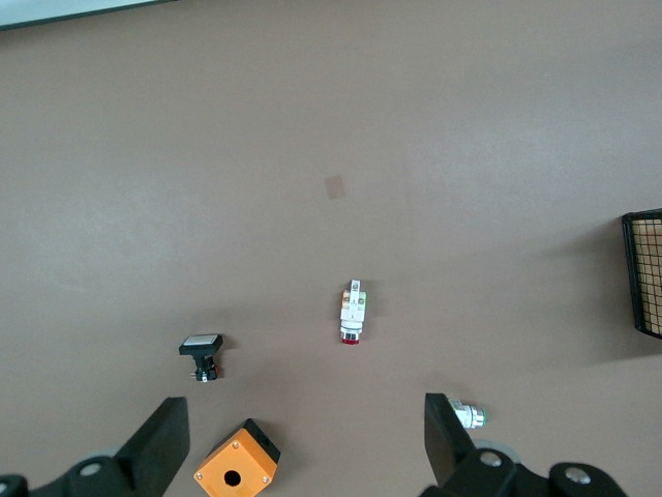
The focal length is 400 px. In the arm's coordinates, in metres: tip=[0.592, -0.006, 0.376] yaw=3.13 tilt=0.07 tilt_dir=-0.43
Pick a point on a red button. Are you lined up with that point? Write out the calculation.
Red button: pixel (352, 314)
Where the gripper would land: (345, 281)
Offset right in the image ≈ 0.008 m
Offset up in the image ≈ -0.038 m
Image right, in the arm's axes = (cos(yaw), sin(yaw)) = (cos(3.13), sin(3.13)) = (-1.000, 0.012)
Image up, in the arm's axes = (-sin(yaw), cos(yaw)) = (-0.012, -1.000)
Move = offset right × image right + offset up × image up = 0.008 × (-1.000, 0.012) + (-0.038) × (-0.012, -1.000) = (-0.008, 0.038) m
Target = tip + move = (0.592, -0.006) + (-0.008, 0.038) = (0.584, 0.032) m
Distance to move = √((-0.008)² + 0.038²) = 0.039 m
Lined up (within 0.02 m)? 0.039 ≥ 0.02, so no
